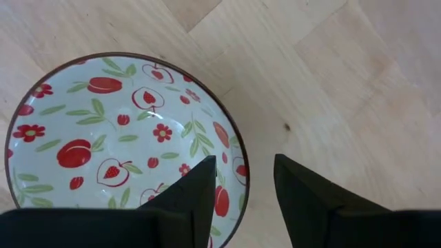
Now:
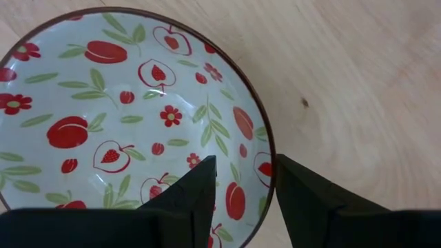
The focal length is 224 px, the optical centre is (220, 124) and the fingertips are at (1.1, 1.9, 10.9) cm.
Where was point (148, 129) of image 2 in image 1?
[143, 146]
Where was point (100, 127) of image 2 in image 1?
[101, 147]
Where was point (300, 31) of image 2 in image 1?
[283, 68]
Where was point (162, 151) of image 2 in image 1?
[156, 164]
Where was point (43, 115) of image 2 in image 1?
[53, 140]
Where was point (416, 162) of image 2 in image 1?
[381, 178]
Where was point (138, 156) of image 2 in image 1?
[135, 170]
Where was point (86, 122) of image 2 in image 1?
[89, 144]
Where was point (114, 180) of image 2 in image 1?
[115, 193]
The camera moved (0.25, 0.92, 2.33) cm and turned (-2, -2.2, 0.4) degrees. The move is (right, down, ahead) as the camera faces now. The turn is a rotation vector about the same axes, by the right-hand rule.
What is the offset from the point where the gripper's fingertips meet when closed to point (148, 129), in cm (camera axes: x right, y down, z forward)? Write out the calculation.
Same point in image 1: (143, 146)
Lens distortion: small
With the camera's turn undone = (143, 146) rotated by (2, 2.2, -0.4) degrees = (153, 138)
Parallax in y = 138 - 129 = 9 px, too small to triangulate
Depth by eye ≈ 13.9 cm
Right of the camera = (x - centre x) × depth / focal length = (148 - 220) × 13.9 / 224 = -4.5 cm
Down from the camera = (y - centre y) × depth / focal length = (129 - 124) × 13.9 / 224 = 0.3 cm
Offset = (right, down, depth) - fingertips = (-4.5, 0.3, 13.9) - (1.1, 1.9, 10.9) = (-5.6, -1.6, 3.0) cm
Between the fingers? no
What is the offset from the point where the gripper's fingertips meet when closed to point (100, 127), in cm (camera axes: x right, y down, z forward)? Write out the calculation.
Same point in image 1: (101, 147)
Lens distortion: small
With the camera's turn undone = (101, 147) rotated by (2, 2.2, -0.4) degrees = (112, 140)
Parallax in y = 140 - 127 = 13 px
Pixels from centre = 140 - 124 = 16 px
Depth = (focal length × move down - pixels from centre × move ahead) / parallax = (224 × 0.92 - 16 × 2.33) / 13 = (206.08 - 37.28) / 13 = 168.8 / 13 = 13.0 cm
Right of the camera = (x - centre x) × depth / focal length = (100 - 220) × 13.0 / 224 = -7.0 cm
Down from the camera = (y - centre y) × depth / focal length = (127 - 124) × 13.0 / 224 = 0.2 cm
Offset = (right, down, depth) - fingertips = (-7.0, 0.2, 13.0) - (1.1, 1.9, 10.9) = (-8.1, -1.7, 2.1) cm
Between the fingers? no
